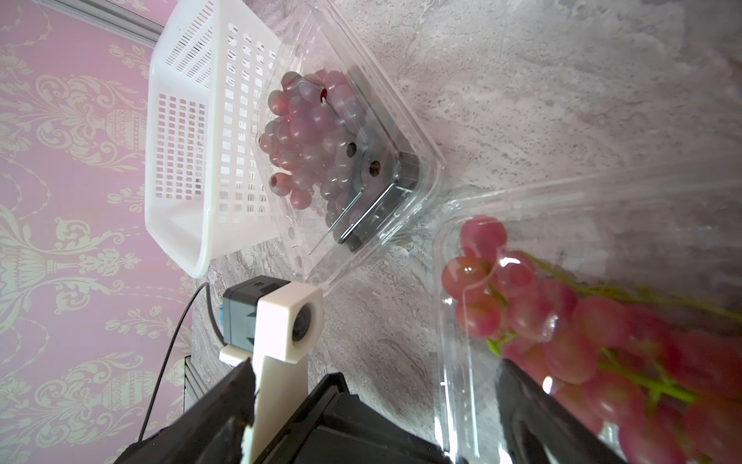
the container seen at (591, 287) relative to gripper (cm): 11.1 right, then 0.3 up, then 4.4 forward
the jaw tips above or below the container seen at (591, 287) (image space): below
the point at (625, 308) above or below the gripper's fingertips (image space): above
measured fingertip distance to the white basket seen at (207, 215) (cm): 19.4
